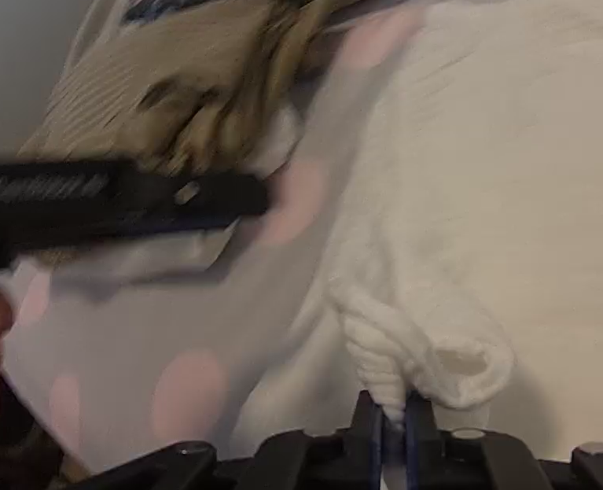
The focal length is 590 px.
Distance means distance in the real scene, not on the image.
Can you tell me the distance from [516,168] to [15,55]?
1613 millimetres

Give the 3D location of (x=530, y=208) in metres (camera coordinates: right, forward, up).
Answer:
(0.102, 0.252, 0.017)

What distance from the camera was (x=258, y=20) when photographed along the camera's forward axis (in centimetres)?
43.5

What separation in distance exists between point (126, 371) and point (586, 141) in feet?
1.189

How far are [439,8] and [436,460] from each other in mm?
370

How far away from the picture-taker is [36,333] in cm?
58.6

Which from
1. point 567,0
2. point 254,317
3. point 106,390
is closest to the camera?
point 567,0

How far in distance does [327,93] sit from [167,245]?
0.165 m

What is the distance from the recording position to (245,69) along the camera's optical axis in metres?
0.403

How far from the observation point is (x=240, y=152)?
15.06 inches

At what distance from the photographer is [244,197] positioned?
0.735 feet

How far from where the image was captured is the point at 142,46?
47.0 centimetres

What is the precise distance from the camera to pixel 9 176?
162mm

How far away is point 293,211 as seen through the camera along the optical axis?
40.5 centimetres

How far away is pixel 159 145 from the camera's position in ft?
1.266

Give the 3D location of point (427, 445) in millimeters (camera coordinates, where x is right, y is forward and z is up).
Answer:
(21, 98, -35)

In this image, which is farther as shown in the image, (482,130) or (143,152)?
(143,152)

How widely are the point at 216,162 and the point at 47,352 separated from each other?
30.6 cm

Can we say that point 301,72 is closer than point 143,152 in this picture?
No

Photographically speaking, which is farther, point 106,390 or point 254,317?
point 106,390

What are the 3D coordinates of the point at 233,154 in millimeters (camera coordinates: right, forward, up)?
(-45, 382, 58)

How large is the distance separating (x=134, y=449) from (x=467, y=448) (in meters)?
0.362

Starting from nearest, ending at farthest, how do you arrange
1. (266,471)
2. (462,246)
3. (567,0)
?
1. (266,471)
2. (462,246)
3. (567,0)
